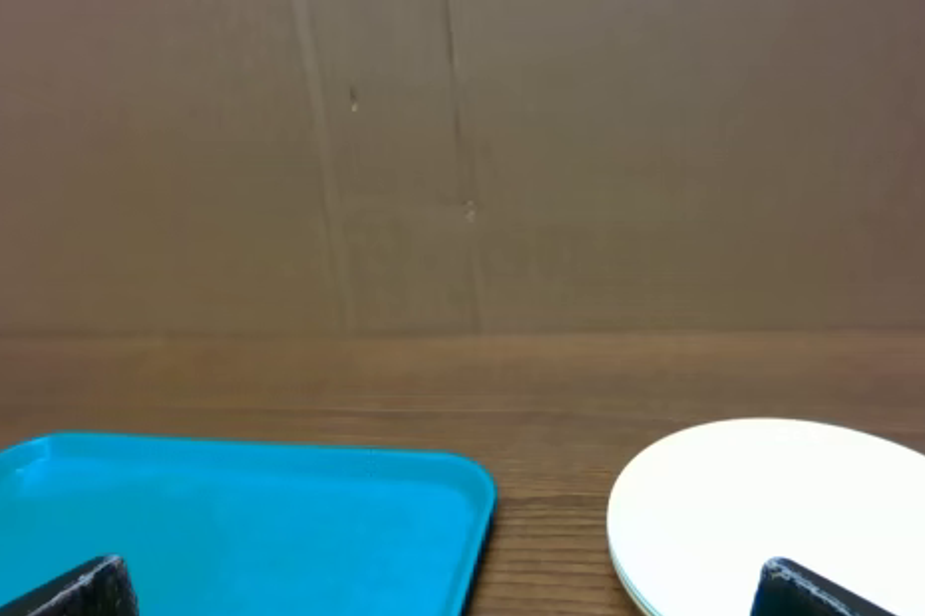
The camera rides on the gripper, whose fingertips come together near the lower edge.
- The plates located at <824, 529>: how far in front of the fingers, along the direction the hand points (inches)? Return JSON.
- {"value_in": 7.7}
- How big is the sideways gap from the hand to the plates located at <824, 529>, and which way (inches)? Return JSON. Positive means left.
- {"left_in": -7.9}
